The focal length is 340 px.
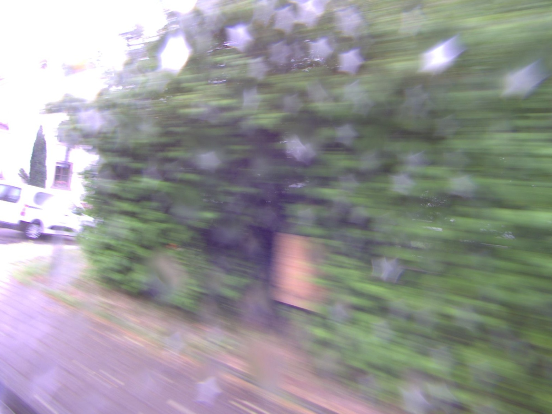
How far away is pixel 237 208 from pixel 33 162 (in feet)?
72.4

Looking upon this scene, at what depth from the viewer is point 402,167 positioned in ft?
9.49

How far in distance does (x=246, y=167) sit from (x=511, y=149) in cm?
237

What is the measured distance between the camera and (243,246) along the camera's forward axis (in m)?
4.62

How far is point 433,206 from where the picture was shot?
108 inches

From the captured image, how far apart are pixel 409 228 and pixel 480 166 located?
604mm

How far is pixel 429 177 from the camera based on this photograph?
2.28 metres

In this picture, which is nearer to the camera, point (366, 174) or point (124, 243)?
point (366, 174)

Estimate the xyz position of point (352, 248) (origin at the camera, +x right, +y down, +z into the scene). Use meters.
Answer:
(0.69, 0.36, 3.05)

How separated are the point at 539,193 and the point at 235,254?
3405 millimetres

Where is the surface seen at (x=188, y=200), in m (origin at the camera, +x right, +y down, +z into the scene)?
(-1.00, -0.07, 3.88)

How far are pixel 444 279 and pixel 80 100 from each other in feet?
13.0

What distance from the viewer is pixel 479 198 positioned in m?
2.31

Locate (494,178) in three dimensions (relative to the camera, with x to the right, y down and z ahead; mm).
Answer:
(1488, -184, 2335)

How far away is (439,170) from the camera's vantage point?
2.46 metres

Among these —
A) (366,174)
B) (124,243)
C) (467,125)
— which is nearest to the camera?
(467,125)

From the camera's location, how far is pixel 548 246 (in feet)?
7.37

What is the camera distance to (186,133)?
144 inches

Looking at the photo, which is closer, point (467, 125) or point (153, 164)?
point (467, 125)

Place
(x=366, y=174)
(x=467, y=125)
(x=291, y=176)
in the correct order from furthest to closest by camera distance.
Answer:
(x=291, y=176), (x=366, y=174), (x=467, y=125)

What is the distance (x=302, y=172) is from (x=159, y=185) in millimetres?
1517

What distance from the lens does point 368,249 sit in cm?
302

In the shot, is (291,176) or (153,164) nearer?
(291,176)
